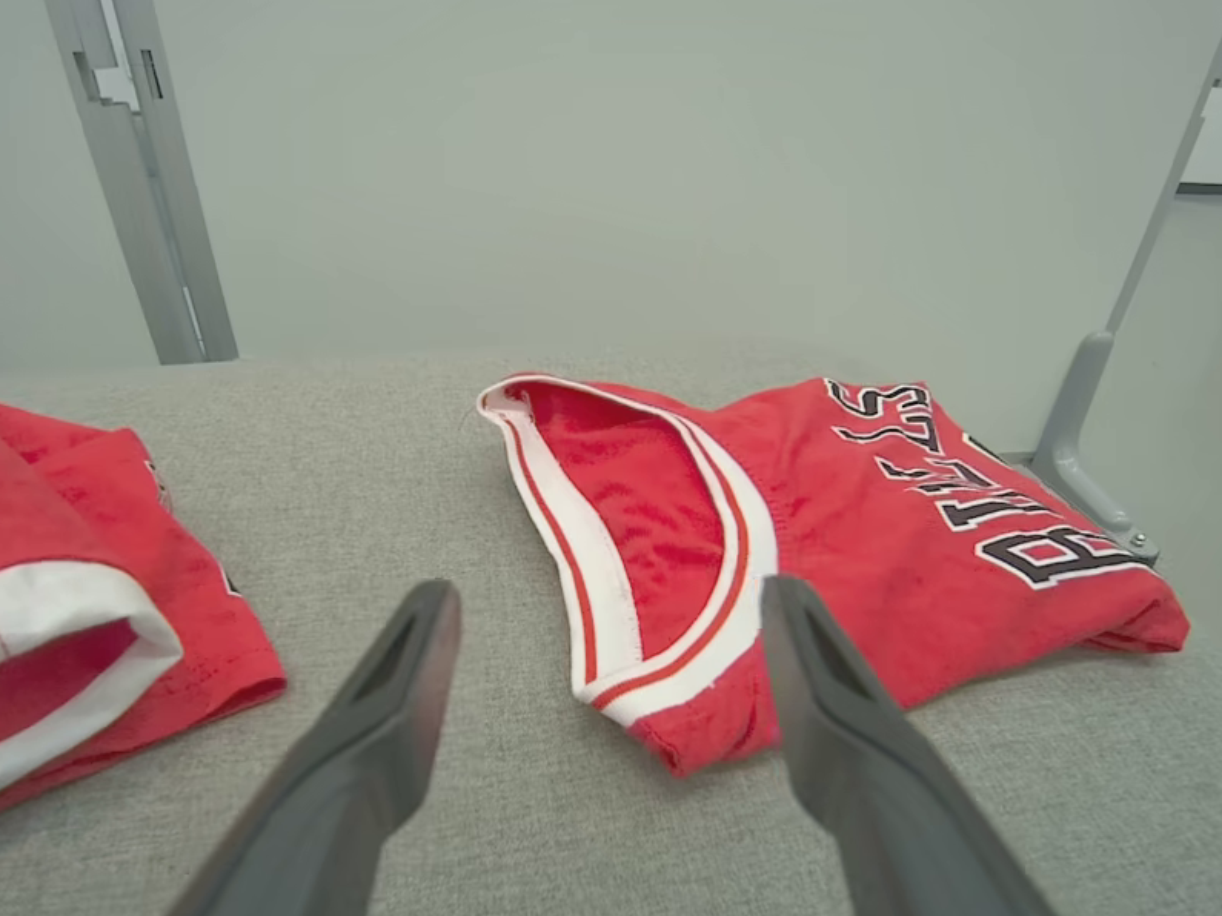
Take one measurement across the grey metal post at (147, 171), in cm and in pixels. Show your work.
Physical size ≈ 7.6 cm
Edge pixels: (100, 184), (190, 161)
Size in the image = √((190 - 100)² + (184 - 161)²) = 93 px
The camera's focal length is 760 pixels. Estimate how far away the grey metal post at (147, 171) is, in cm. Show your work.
Distance from the camera = focal length × physical size / size in the image = 760 × 7.6 / 93 = 62.1 cm
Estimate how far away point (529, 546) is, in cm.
28.4
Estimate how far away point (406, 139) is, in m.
0.651
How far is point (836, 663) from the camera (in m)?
0.089
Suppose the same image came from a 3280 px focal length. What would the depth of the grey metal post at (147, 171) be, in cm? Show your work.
Distance from the camera = focal length × physical size / size in the image = 3280 × 7.6 / 93 = 268.0 cm
